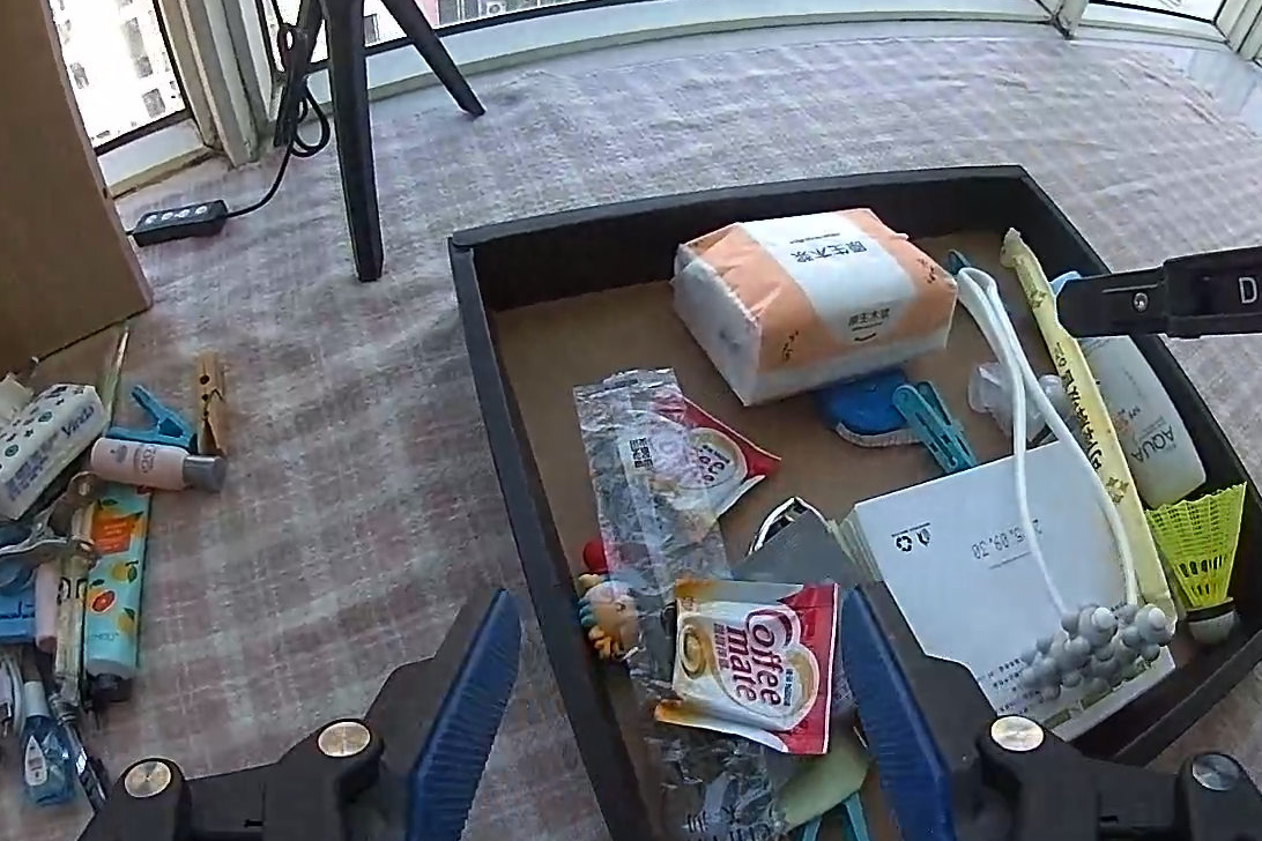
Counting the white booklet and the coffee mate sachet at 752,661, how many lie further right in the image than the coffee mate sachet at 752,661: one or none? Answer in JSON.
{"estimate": "one"}
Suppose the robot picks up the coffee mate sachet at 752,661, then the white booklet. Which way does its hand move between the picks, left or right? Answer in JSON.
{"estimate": "right"}
